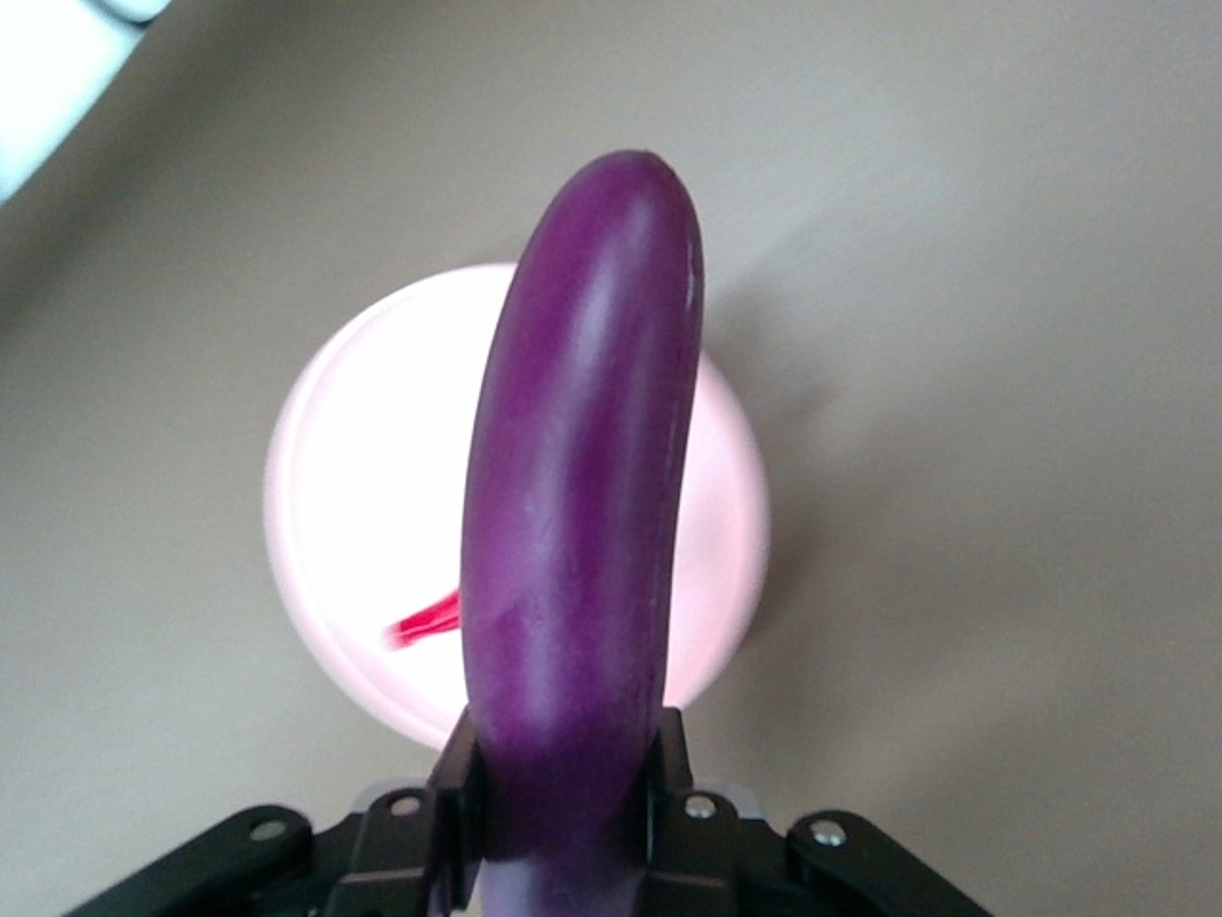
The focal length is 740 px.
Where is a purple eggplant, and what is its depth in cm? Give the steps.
Location: (579, 440)
Endpoints: (462, 523), (673, 545)
Size in pixels = sqrt((673 - 462)^2 + (545 - 523)^2) = 212 px
Real size ≈ 3.5 cm
Depth = focal length * real size / size in pixels = 740 * 3.5 / 212 = 12.2 cm
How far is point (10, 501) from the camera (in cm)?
36.4
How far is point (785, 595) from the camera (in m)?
0.30
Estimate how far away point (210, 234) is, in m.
0.32
